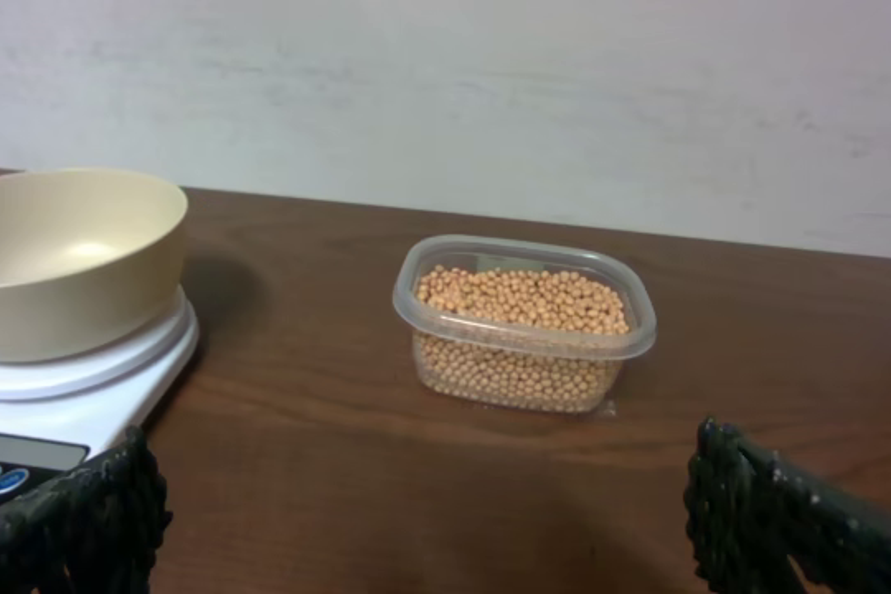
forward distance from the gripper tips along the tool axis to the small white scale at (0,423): 16.2 centimetres
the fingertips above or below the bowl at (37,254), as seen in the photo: below
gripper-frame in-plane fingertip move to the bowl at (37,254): left: 27.3 centimetres, down: 6.1 centimetres
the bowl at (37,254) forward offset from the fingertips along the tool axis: 28.4 centimetres
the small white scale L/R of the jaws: left
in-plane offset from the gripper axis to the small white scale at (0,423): left: 22.9 centimetres, down: 11.5 centimetres
